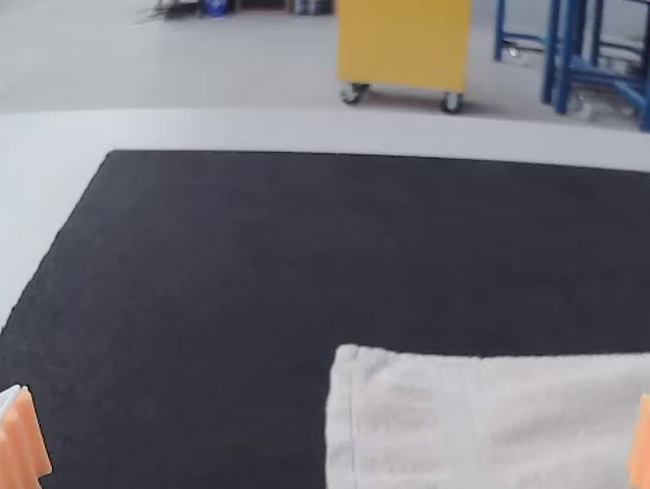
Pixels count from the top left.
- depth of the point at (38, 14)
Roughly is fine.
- Approximately 221 in
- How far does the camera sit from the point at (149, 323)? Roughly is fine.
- Approximately 21 in
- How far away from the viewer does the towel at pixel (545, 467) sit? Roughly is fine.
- Approximately 16 in
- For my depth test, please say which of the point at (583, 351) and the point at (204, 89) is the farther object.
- The point at (204, 89)
